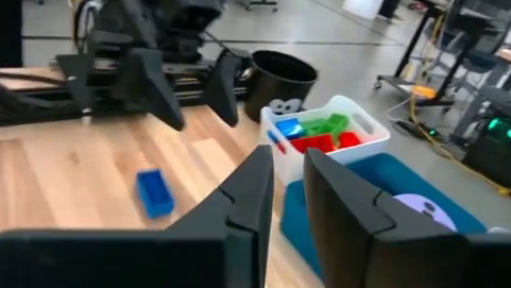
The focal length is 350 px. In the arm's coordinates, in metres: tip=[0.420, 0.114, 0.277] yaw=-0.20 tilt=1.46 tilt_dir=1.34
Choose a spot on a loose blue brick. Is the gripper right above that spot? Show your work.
Loose blue brick: pixel (154, 190)
Spot straight below the gripper: below the picture
Error right in the picture ≈ -0.085 m
Error up in the picture ≈ 0.268 m
Picture right, in the arm's axes = (cos(yaw), sin(yaw)) = (cos(-0.20), sin(-0.20)) = (0.980, -0.199)
Picture up, in the arm's axes = (-sin(yaw), cos(yaw)) = (0.199, 0.980)
Move = error right × picture right + error up × picture up = -0.085 × (0.980, -0.199) + 0.268 × (0.199, 0.980) = (-0.030, 0.280) m
Target = tip + move = (0.420, 0.114) + (-0.030, 0.280) = (0.390, 0.394) m
Length of the move = √((-0.030)² + 0.280²) = 0.282 m
Lined up (within 0.02 m)? 0.282 ≥ 0.02, so no
